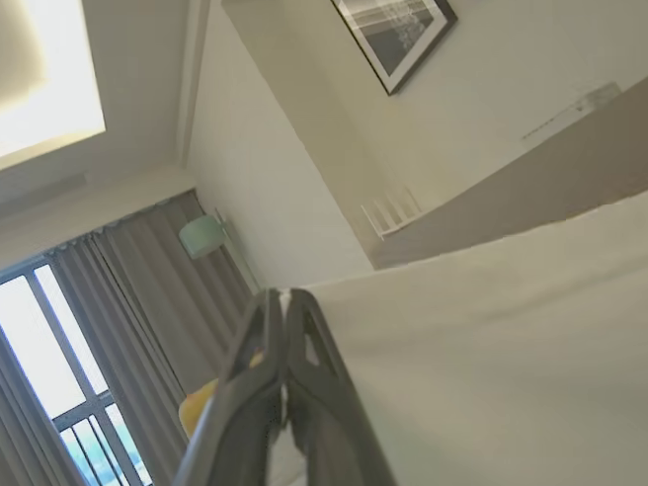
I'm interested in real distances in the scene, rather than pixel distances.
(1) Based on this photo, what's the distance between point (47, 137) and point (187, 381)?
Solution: 1.89 m.
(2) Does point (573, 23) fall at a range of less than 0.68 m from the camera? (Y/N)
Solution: N.
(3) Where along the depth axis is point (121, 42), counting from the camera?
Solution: 2.35 m.
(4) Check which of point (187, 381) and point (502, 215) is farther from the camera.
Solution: Point (187, 381).
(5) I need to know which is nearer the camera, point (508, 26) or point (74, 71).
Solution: Point (508, 26).
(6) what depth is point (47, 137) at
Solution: 2.79 m.
